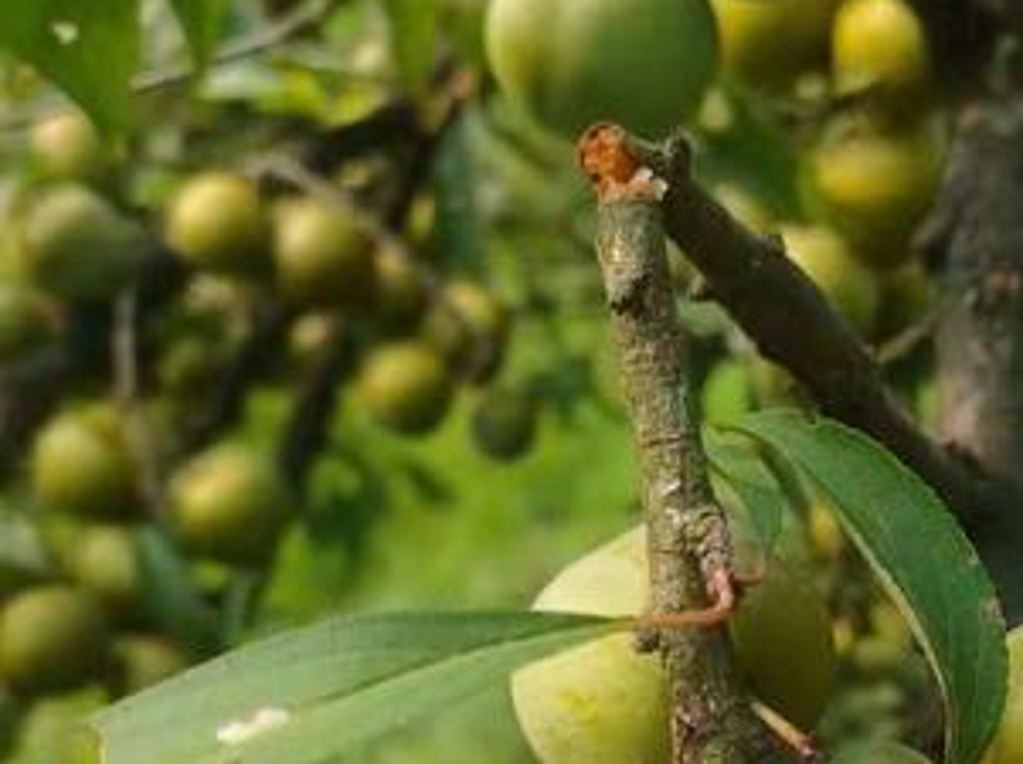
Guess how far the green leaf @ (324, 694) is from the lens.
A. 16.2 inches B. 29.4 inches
A.
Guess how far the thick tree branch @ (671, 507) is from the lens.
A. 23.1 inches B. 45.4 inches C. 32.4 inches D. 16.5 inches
D.
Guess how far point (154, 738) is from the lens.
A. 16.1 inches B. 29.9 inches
A.
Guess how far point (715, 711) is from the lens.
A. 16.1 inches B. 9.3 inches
A.
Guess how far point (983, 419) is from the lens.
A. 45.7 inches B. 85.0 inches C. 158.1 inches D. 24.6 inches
D.
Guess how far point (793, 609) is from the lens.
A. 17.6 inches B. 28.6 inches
A.
